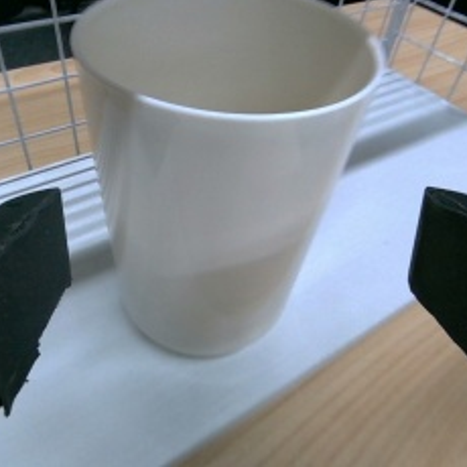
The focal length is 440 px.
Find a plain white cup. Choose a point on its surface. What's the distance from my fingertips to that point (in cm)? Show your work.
Where the fingertips would meet: at (250, 231), depth ≈ 11.2 cm
Plain white cup: at (230, 68), depth ≈ 14.0 cm
Ahead = object depth - fingertip depth = 14.0 - 11.2 = 2.8 cm
Right of the fingertips ≈ -0.4 cm
Down from the fingertips ≈ -5.1 cm
Distance = sqrt(ahead^2 + right^2 + down^2) = sqrt(2.8^2 + (-0.4)^2 + (-5.1)^2) = 5.8 cm
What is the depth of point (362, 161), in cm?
24.5
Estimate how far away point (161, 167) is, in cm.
9.3
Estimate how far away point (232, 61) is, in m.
0.138
